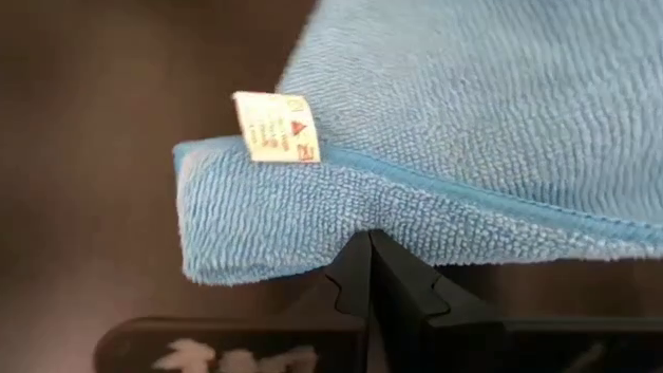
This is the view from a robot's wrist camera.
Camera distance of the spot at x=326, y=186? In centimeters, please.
Depth: 10.2 cm.
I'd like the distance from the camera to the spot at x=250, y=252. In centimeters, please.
The camera is 10.3 cm from the spot at x=250, y=252.
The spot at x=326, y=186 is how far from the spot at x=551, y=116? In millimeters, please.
The distance is about 64 mm.
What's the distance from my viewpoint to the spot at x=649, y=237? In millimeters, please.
88 mm.
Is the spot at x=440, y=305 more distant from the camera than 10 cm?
nope
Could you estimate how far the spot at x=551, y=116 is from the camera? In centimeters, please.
9.0 cm or so.
